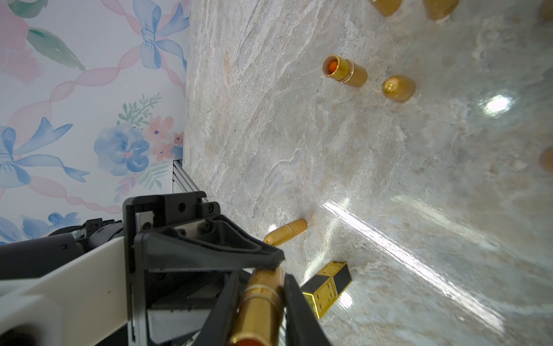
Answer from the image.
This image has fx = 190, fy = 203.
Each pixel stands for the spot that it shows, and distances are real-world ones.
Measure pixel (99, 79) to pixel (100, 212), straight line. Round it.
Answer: About 15 inches
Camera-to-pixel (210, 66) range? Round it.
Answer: About 17 inches
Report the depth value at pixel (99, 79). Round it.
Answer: About 18 inches
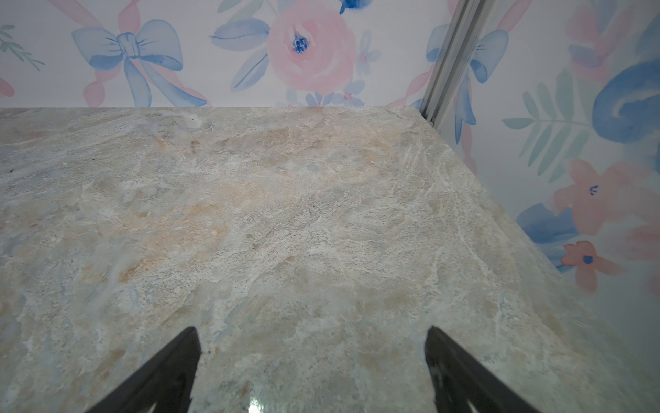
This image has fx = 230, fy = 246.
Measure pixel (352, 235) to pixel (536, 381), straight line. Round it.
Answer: About 6 inches
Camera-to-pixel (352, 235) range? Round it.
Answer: About 9 inches
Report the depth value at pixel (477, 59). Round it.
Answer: About 14 inches
